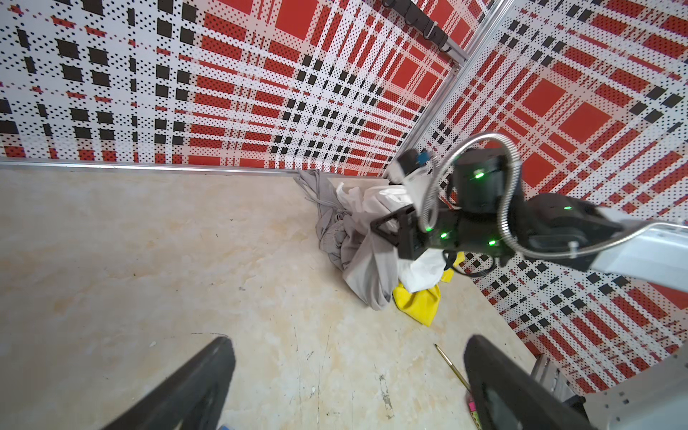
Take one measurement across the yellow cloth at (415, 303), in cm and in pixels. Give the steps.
True span ~ 10.0 cm
Edge pixels: (396, 303), (438, 305)
Span in pixels = sqrt((438 - 396)**2 + (305 - 303)**2) = 42 px
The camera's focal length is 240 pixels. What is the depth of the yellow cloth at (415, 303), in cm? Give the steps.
Depth = focal length * true span / span in pixels = 240 * 10.0 / 42 = 57.1 cm
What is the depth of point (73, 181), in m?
0.39
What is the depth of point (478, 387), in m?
0.09
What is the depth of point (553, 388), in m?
0.61
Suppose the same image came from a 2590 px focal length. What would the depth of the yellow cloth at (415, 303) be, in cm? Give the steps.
Depth = focal length * true span / span in pixels = 2590 * 10.0 / 42 = 616.7 cm
